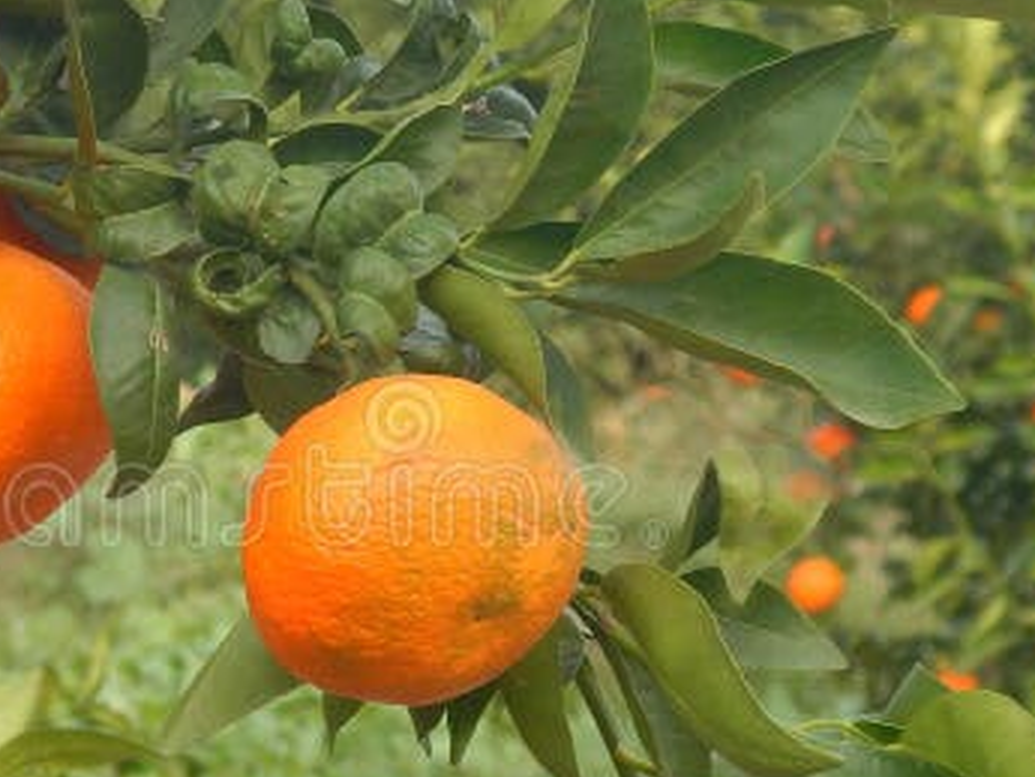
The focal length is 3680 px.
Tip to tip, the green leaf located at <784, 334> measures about 0.074 meters.
